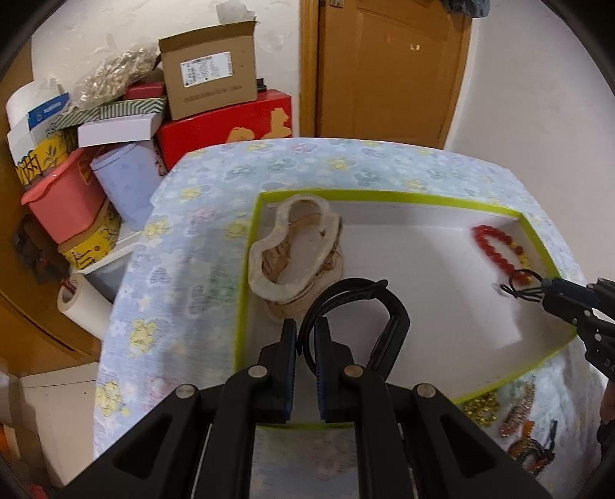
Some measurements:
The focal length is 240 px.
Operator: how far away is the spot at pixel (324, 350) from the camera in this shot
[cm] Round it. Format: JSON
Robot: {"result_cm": 9}
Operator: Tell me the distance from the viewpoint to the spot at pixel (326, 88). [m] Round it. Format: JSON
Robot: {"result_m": 0.66}
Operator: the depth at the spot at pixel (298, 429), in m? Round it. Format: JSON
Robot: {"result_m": 0.10}
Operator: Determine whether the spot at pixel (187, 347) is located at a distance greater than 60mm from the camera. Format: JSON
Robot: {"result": true}
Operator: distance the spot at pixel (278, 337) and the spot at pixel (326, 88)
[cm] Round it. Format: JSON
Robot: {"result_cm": 85}
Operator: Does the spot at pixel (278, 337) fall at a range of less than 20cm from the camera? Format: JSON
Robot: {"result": true}
